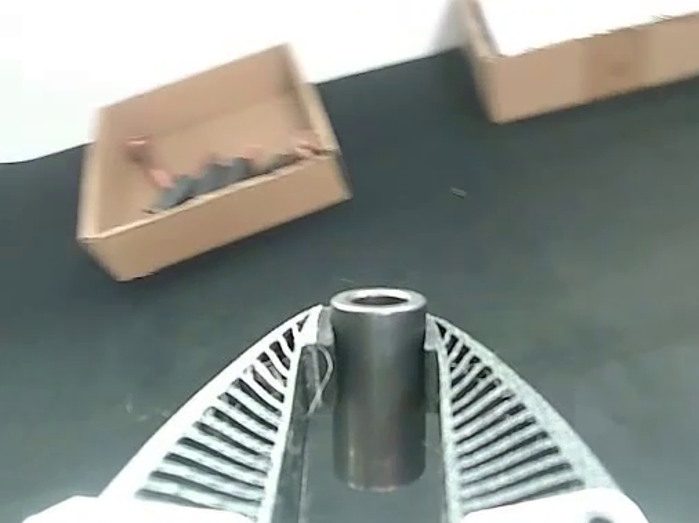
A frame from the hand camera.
1. Does a 3.4 cm opening suffice to grasp the dark metal sleeve across its width? True or false?
true
2. Length of the dark metal sleeve in cm? Digits only.
4.0
3. Please tell me the depth of the dark metal sleeve as seen from the camera. Report lengths in cm. Digits only.
12.4
